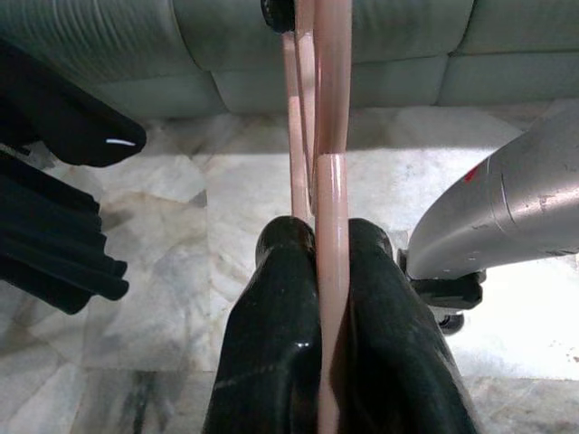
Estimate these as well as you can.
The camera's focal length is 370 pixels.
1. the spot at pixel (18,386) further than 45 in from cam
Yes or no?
No.
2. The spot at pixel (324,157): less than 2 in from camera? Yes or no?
No.
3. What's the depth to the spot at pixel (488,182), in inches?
12.1 in.
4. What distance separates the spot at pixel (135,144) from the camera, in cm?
75.9 cm.
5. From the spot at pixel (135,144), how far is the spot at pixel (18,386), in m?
0.617 m.
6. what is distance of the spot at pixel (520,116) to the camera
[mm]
964 mm.
